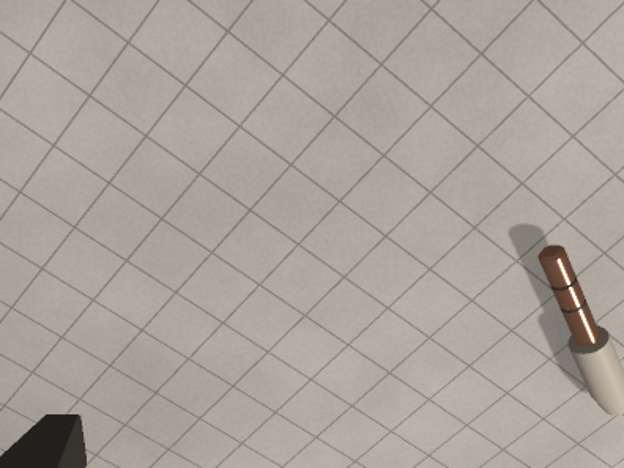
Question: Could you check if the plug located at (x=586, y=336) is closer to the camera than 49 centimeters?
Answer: Yes.

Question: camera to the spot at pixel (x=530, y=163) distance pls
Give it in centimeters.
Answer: Roughly 19.9 centimeters.

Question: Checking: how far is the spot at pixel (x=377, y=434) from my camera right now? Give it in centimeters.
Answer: Roughly 23.8 centimeters.

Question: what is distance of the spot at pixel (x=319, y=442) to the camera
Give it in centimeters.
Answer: Roughly 23.8 centimeters.

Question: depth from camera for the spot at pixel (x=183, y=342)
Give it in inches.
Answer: Roughly 8.6 inches.

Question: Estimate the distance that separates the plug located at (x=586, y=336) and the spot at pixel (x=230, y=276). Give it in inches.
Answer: Roughly 3.5 inches.

